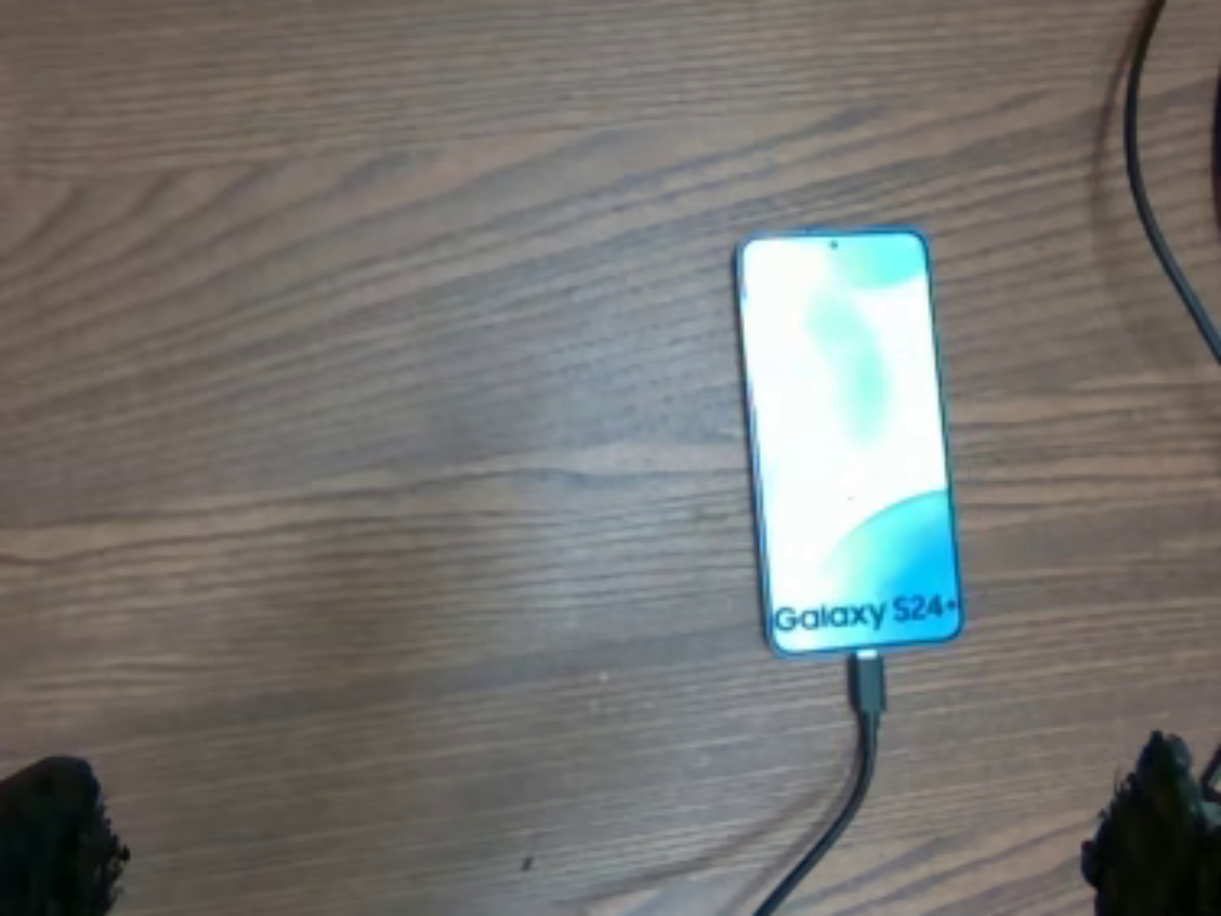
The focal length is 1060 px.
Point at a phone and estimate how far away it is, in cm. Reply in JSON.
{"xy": [836, 287], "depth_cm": 40.1}
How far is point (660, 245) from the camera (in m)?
0.403
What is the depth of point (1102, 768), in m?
0.407
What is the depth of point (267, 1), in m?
0.394
